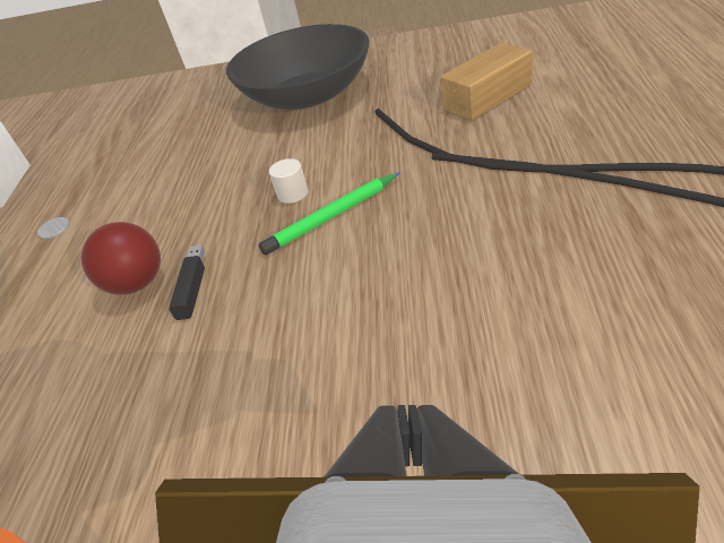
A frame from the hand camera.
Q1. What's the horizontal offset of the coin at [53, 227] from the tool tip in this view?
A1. Left by 23.7 cm.

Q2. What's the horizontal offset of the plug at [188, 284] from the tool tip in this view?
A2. Left by 11.3 cm.

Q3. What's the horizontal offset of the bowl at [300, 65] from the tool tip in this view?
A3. Left by 7.4 cm.

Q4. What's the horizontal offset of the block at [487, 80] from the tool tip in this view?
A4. Right by 7.4 cm.

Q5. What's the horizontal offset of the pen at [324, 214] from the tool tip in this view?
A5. Left by 3.9 cm.

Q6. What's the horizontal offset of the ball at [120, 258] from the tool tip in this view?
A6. Left by 14.8 cm.

